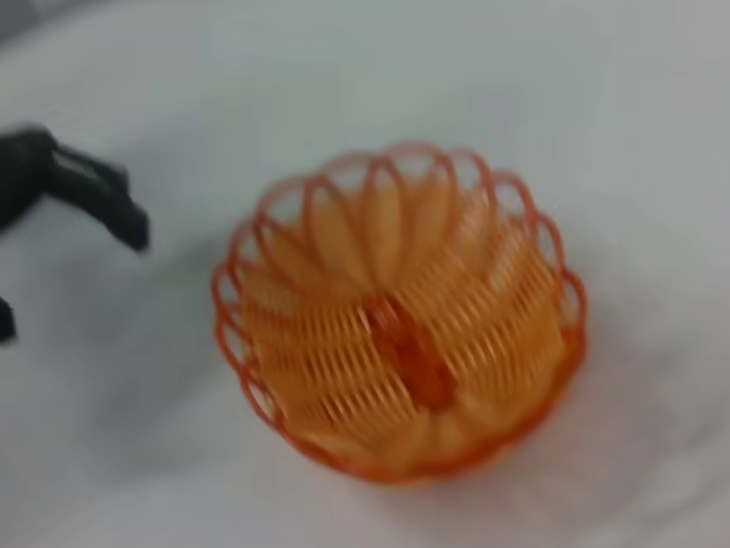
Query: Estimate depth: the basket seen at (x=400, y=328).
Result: 382 millimetres.
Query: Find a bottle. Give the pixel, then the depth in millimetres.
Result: Not in view.
